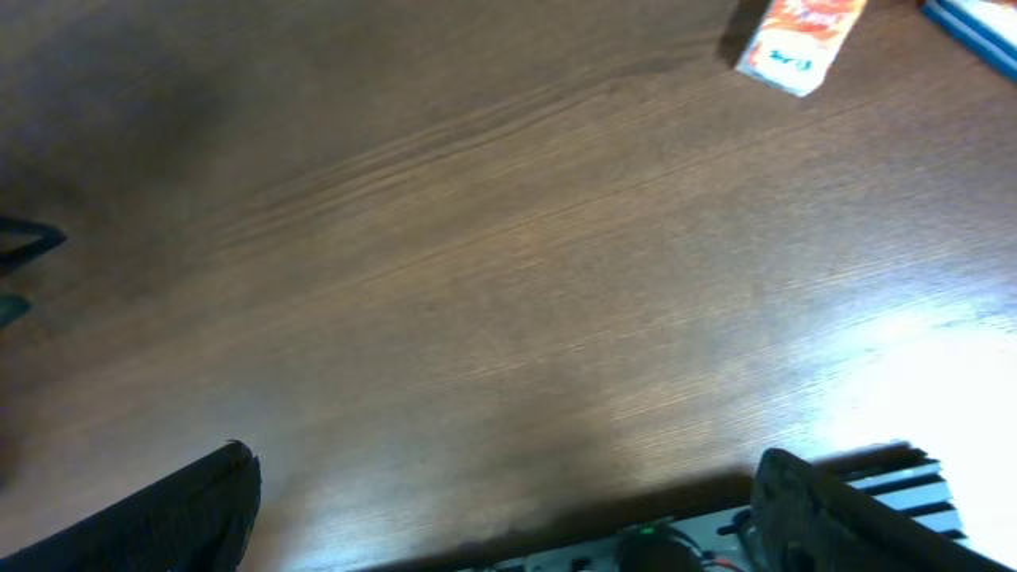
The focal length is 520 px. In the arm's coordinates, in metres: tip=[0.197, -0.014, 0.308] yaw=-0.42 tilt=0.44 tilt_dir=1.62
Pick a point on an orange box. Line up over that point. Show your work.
Orange box: at (803, 30)
Spot straight below the gripper: (590, 314)
Offset right in the picture ≈ 0.138 m
Offset up in the picture ≈ 0.195 m
Picture right, in the arm's axes = (cos(yaw), sin(yaw)) = (cos(-0.42), sin(-0.42)) = (0.913, -0.408)
Picture up, in the arm's axes = (-sin(yaw), cos(yaw)) = (0.408, 0.913)
Move = offset right × picture right + offset up × picture up = 0.138 × (0.913, -0.408) + 0.195 × (0.408, 0.913) = (0.206, 0.122) m
New position = tip + move = (0.197, -0.014) + (0.206, 0.122) = (0.403, 0.108) m
Distance to move = √(0.206² + 0.122²) = 0.239 m
Already lined up (within 0.02 m)? 0.239 ≥ 0.02, so no
